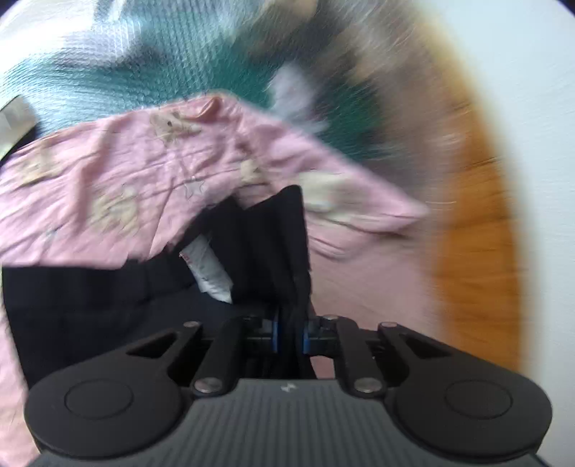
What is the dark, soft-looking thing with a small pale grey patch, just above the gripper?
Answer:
It looks like a piece of dark, folded fabric.
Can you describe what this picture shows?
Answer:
A black two-fingered gripper is close to a piece of dark fabric, with a pink patterned cloth and a shiny silvery-green material behind it and a blurred background on the right.
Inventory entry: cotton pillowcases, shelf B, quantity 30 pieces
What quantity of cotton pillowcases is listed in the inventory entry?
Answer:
30 pieces
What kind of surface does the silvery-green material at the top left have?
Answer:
Shiny and crinkled
Is pixel 149,315 further away from the camera than pixel 429,77?
Answer:
Nope.
